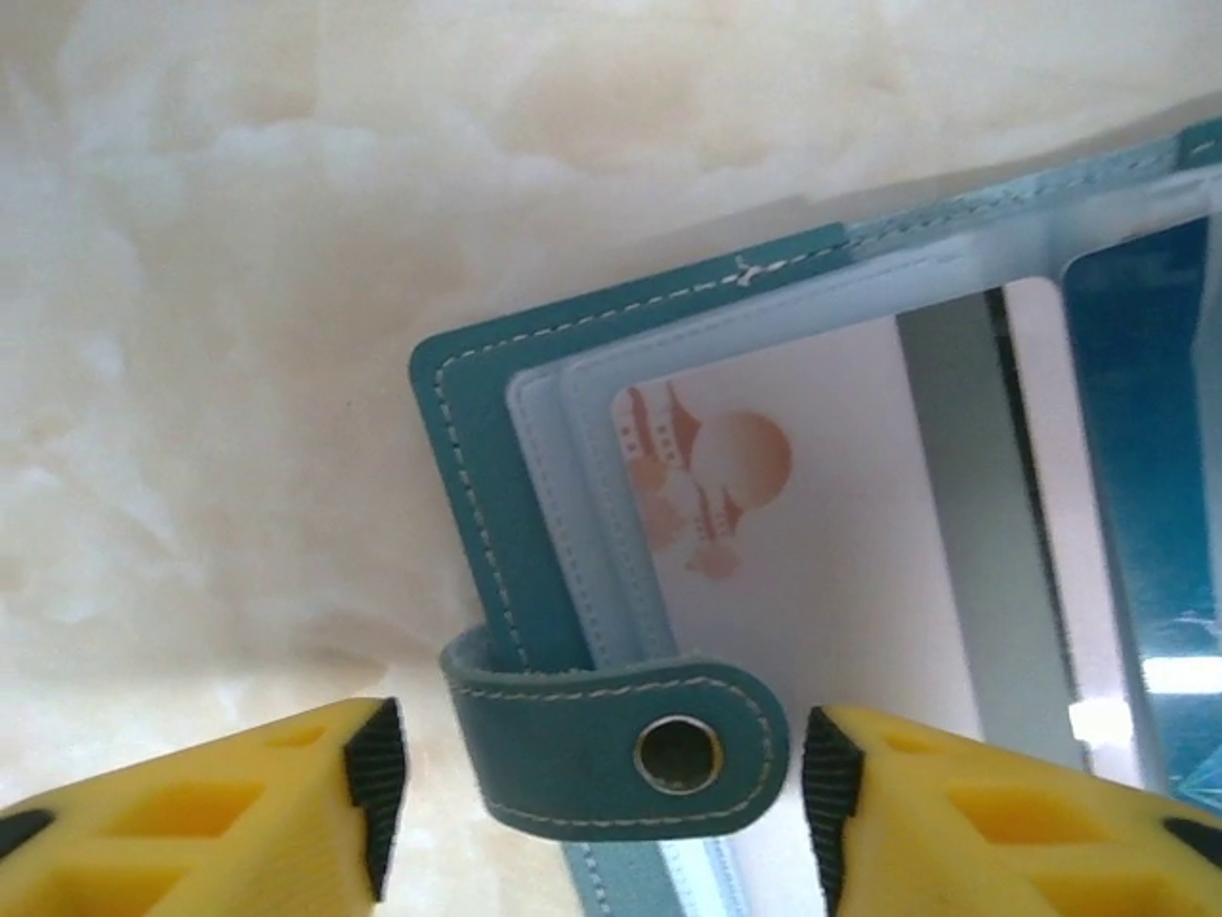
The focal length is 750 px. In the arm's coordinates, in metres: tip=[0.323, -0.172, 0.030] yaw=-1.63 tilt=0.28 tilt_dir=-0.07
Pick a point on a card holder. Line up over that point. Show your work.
Card holder: pixel (516, 392)
Spot straight below the gripper: (604, 739)
Error right in the picture ≈ -0.012 m
Error up in the picture ≈ 0.042 m
Picture right, in the arm's axes = (cos(yaw), sin(yaw)) = (cos(-1.63), sin(-1.63)) = (-0.059, -0.998)
Picture up, in the arm's axes = (-sin(yaw), cos(yaw)) = (0.998, -0.059)
Move = error right × picture right + error up × picture up = -0.012 × (-0.059, -0.998) + 0.042 × (0.998, -0.059) = (0.043, 0.009) m
Target = tip + move = (0.323, -0.172) + (0.043, 0.009) = (0.366, -0.163) m
Length of the move = √(0.043² + 0.009²) = 0.044 m
Lined up before the move (within 0.02 m)? 0.044 ≥ 0.02, so no
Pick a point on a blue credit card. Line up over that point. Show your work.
Blue credit card: pixel (1135, 295)
Spot straight below the gripper: (604, 739)
Error right in the picture ≈ 0.062 m
Error up in the picture ≈ 0.055 m
Picture right, in the arm's axes = (cos(yaw), sin(yaw)) = (cos(-1.63), sin(-1.63)) = (-0.059, -0.998)
Picture up, in the arm's axes = (-sin(yaw), cos(yaw)) = (0.998, -0.059)
Move = error right × picture right + error up × picture up = 0.062 × (-0.059, -0.998) + 0.055 × (0.998, -0.059) = (0.051, -0.065) m
Target = tip + move = (0.323, -0.172) + (0.051, -0.065) = (0.374, -0.237) m
Length of the move = √(0.051² + (-0.065)²) = 0.083 m
Lined up before the move (within 0.02 m)? 0.083 ≥ 0.02, so no
